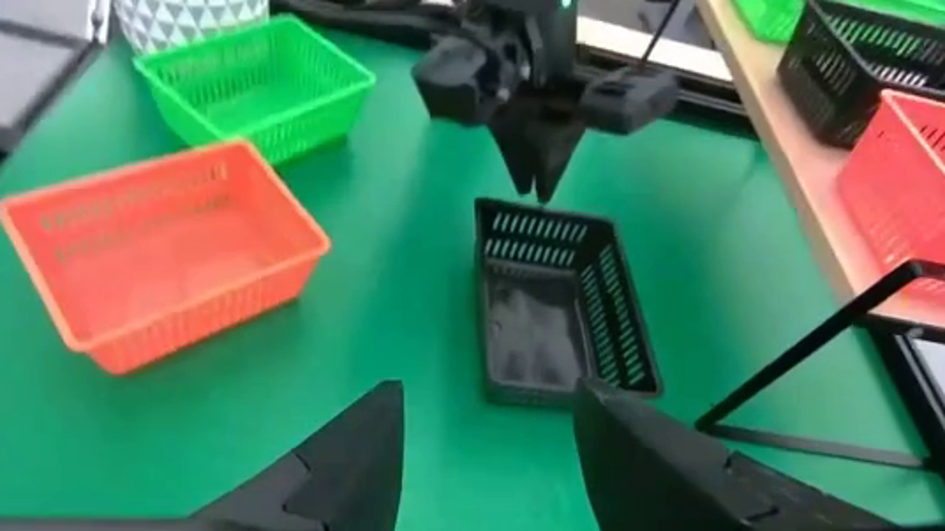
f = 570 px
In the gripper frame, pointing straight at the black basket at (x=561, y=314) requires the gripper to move down.
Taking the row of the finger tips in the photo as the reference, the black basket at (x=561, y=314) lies above it.
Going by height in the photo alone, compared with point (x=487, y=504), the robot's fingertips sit higher.
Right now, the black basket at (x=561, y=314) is 0.330 m from the gripper tips.
